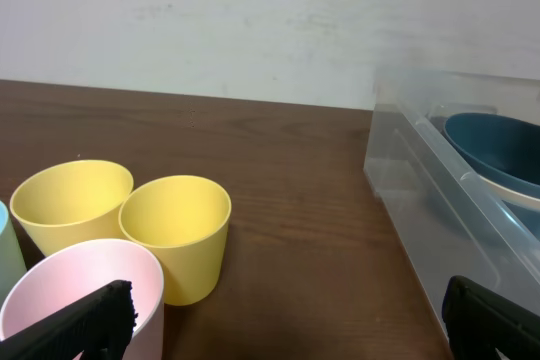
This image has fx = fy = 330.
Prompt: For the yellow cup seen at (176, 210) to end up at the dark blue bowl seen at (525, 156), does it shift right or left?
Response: right

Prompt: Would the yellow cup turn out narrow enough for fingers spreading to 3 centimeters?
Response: no

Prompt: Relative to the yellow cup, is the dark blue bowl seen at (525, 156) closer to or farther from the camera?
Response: farther

